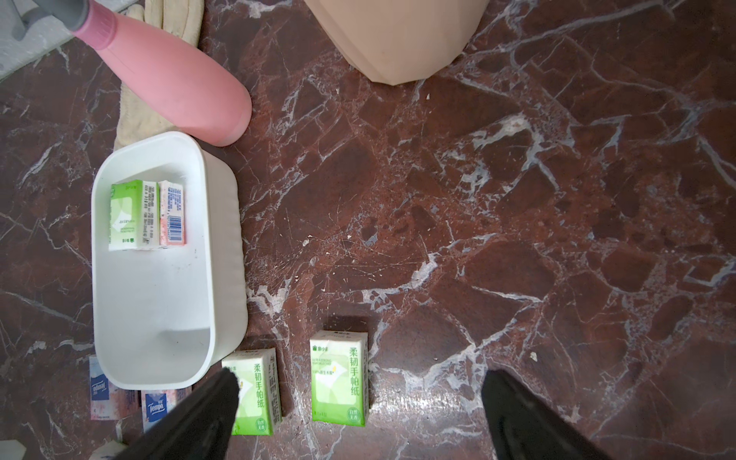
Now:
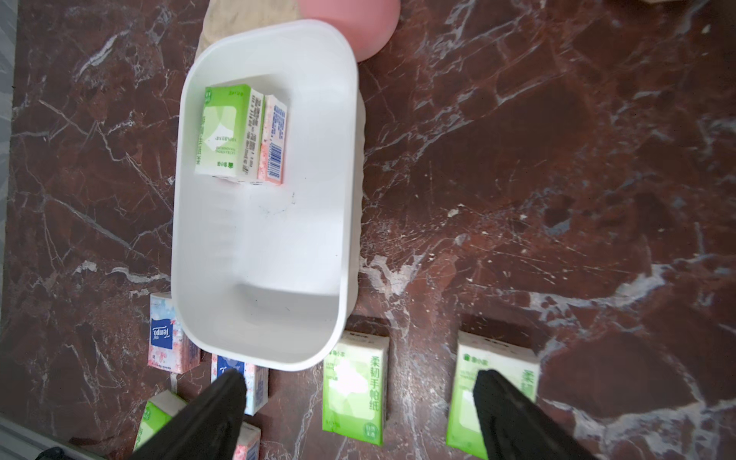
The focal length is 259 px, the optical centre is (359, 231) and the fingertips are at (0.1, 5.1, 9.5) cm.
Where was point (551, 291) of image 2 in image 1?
[374, 287]
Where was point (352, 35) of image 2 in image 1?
[212, 132]
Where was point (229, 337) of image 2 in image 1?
[147, 374]
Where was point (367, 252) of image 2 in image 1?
[253, 285]
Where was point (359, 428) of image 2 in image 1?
[253, 424]
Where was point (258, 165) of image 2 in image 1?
[159, 234]
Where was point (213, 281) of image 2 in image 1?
[140, 333]
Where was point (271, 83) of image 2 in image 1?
[164, 171]
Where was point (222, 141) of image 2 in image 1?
[124, 223]
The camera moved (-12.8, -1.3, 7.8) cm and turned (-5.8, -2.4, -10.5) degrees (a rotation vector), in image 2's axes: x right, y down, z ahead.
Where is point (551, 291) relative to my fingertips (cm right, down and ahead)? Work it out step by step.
Match in image 1: (374, 287)
Lens distortion: small
Without the rotation = (374, 287) rotated by (5.8, 2.4, 10.5) degrees = (377, 263)
Parallax in x = 377 − 551 = -174 px
Pixels from centre = 377 − 359 = 18 px
Depth = (focal length × move right − pixels from centre × move ahead) ÷ parallax = (259 × (-12.8) − 18 × 7.8) ÷ (-174) = (-3315.2 − 140.4) ÷ (-174) = -3455.6 ÷ (-174) = 19.9 cm
Right of the camera ≈ 14.8 cm
Down from the camera ≈ 4.3 cm
From the fingertips = (right, down, depth) − fingertips = (14.8, 4.3, 19.9) − (0.1, 5.1, 9.5) = (14.7, -0.8, 10.4) cm
Between the fingers? no
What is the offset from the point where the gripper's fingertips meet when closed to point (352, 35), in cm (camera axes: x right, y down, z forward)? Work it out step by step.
Match in image 1: (212, 132)
Lens distortion: small
Without the rotation = (212, 132) rotated by (5.8, 2.4, 10.5) degrees = (242, 78)
Parallax in x = 242 − 352 = -110 px
Pixels from centre = 242 − 359 = -117 px
Depth = (focal length × move right − pixels from centre × move ahead) ÷ parallax = (259 × (-12.8) − (-117) × 7.8) ÷ (-110) = (-3315.2 − (-912.6)) ÷ (-110) = -2402.6 ÷ (-110) = 21.8 cm
Right of the camera ≈ -0.6 cm
Down from the camera ≈ -15.4 cm
From the fingertips = (right, down, depth) − fingertips = (-0.6, -15.4, 21.8) − (0.1, 5.1, 9.5) = (-0.7, -20.5, 12.3) cm
Between the fingers? no
